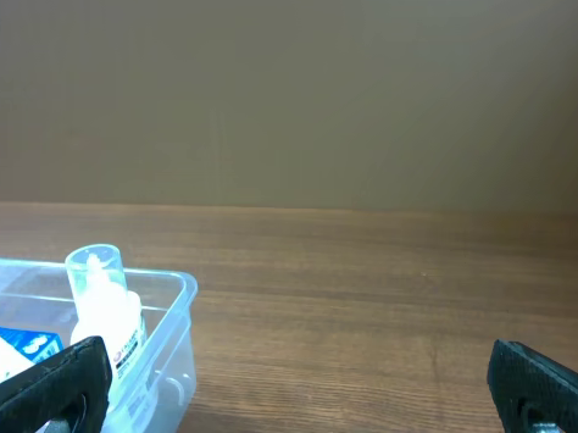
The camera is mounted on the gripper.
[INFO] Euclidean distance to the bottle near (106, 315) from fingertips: 188 millimetres
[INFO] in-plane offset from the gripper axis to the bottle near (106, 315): 123 millimetres left, 83 millimetres down
